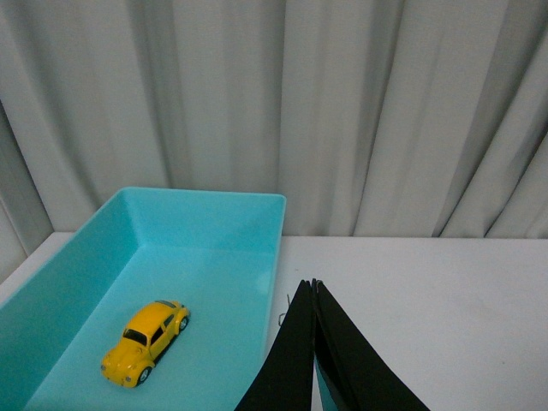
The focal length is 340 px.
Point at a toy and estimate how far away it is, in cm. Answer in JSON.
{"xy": [128, 364], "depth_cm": 33.1}
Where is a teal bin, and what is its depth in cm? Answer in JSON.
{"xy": [199, 248], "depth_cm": 53.2}
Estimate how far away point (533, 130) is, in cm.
46.3
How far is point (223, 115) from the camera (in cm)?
45.1
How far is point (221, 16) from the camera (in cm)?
38.5
